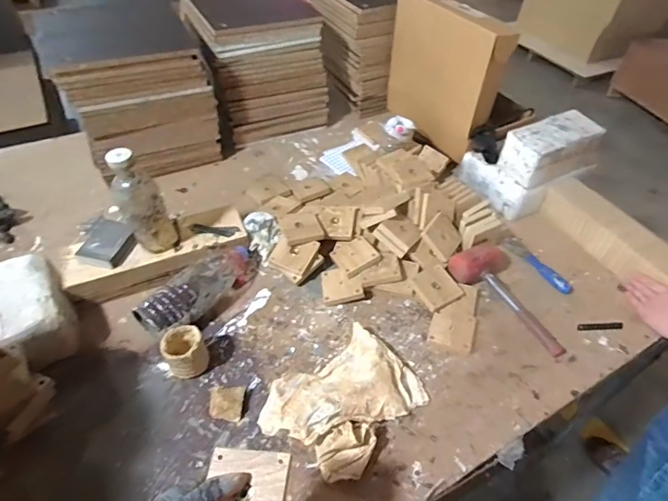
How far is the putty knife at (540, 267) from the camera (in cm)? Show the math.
Edge pixels: (504, 238), (572, 291)
Actual size across the view ≈ 19.4 cm
Apparent size = sqrt((572 - 504)^2 + (291 - 238)^2) = 86 px
Focal length ≈ 430 px
Depth = focal length * actual size / apparent size = 430 * 19.4 / 86 = 97.0 cm
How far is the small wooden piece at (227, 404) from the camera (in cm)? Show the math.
Edge pixels: (208, 405), (243, 404)
Actual size across the view ≈ 5.7 cm
Apparent size = sqrt((243 - 208)^2 + (405 - 404)^2) = 35 px
Depth = focal length * actual size / apparent size = 430 * 5.7 / 35 = 70.0 cm
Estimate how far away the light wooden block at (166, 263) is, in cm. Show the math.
Edge pixels: (63, 287), (244, 226)
Actual size across the view ≈ 39.0 cm
Apparent size = sqrt((244 - 63)^2 + (287 - 226)^2) = 191 px
Depth = focal length * actual size / apparent size = 430 * 39.0 / 191 = 87.8 cm
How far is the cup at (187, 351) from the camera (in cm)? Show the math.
Edge pixels: (184, 325), (184, 379)
Actual size across the view ≈ 9.2 cm
Apparent size = 379 - 325 = 54 px
Depth = focal length * actual size / apparent size = 430 * 9.2 / 54 = 73.3 cm
